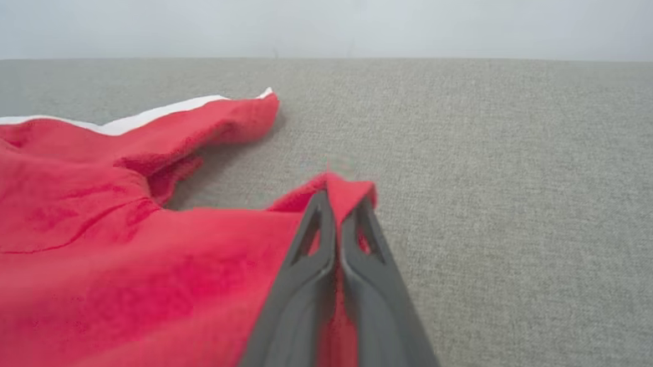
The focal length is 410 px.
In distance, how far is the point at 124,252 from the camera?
0.555 ft

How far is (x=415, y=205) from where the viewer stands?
20.6 cm

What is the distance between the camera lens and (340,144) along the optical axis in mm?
253

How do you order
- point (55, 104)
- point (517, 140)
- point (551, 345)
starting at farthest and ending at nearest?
point (55, 104) > point (517, 140) > point (551, 345)

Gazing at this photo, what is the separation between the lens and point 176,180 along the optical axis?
0.25 meters

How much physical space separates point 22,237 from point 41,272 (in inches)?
1.64

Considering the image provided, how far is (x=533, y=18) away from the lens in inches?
17.10

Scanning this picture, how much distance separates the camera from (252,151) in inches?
10.32

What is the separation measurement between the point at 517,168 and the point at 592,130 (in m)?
0.06

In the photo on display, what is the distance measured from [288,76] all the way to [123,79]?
0.16 m

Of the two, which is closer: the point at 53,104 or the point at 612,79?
the point at 612,79

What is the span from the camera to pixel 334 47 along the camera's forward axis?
530 millimetres

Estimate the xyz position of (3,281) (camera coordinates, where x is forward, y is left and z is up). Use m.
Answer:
(0.175, 0.135, -0.041)

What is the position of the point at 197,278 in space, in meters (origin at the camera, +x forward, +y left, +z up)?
(0.155, 0.048, -0.036)

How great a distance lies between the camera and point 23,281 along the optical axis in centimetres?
17.2

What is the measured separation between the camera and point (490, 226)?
18.9 cm

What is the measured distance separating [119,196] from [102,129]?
0.11 meters

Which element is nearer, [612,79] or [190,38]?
[612,79]

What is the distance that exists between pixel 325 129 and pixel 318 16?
0.974 ft

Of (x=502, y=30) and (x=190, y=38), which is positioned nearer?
(x=502, y=30)

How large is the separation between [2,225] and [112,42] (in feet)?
1.67

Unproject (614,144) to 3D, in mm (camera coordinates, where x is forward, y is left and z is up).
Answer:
(220, -166, 23)

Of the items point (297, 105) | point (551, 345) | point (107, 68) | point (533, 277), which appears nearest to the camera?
point (551, 345)
